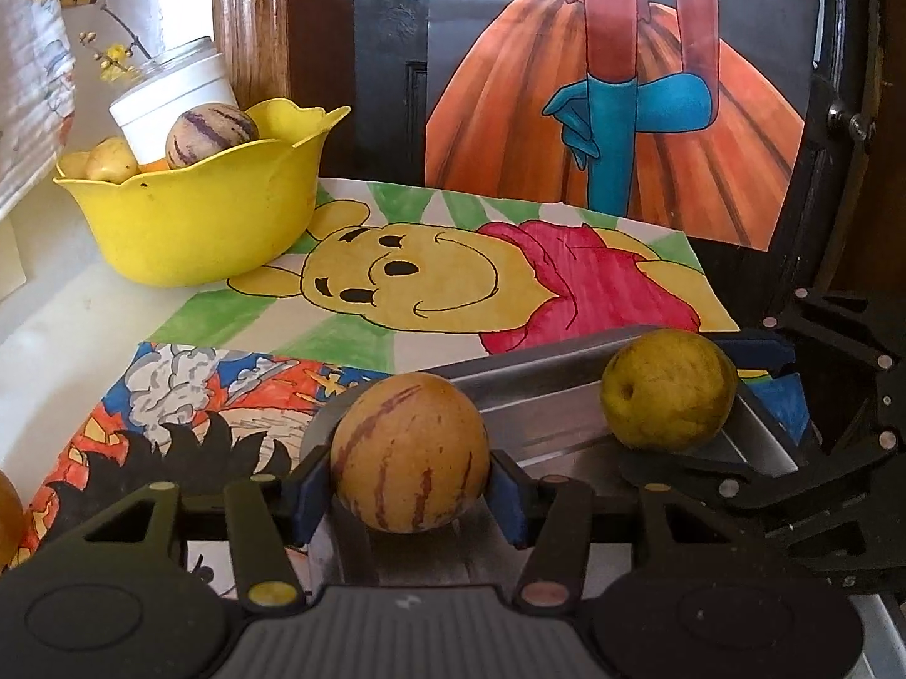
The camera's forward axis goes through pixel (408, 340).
Query: Determine the 3D coordinates of the white jar in the camera frame, defined as x right, y down, z forward, and express them in cm.
Result: [-13.1, -15.7, 21.4]
